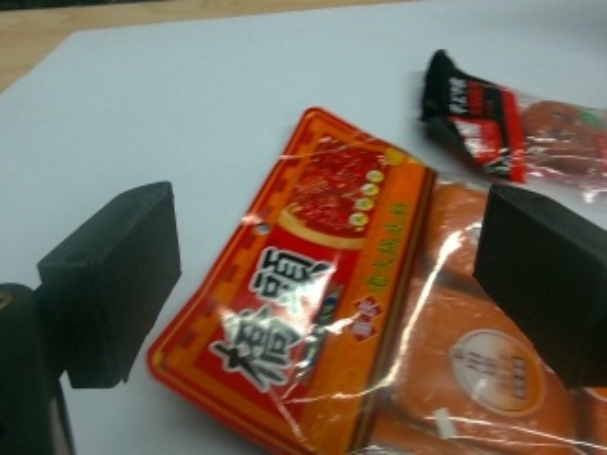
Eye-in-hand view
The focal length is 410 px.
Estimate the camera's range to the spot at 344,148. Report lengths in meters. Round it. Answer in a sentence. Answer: From where the picture was taken, the spot at 344,148 is about 0.25 m away.
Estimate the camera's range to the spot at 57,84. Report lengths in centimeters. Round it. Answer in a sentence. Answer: Relative to the camera, the spot at 57,84 sits at a depth of 27 cm.
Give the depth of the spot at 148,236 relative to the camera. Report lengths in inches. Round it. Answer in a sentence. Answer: From the lens, the spot at 148,236 is about 3 in away.
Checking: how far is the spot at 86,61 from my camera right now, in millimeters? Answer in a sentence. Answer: The spot at 86,61 lies at roughly 284 mm from the camera.
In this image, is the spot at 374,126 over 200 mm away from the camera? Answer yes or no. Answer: yes
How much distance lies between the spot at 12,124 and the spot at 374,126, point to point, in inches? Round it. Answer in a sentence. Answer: distance from the spot at 12,124 to the spot at 374,126 is roughly 9 in
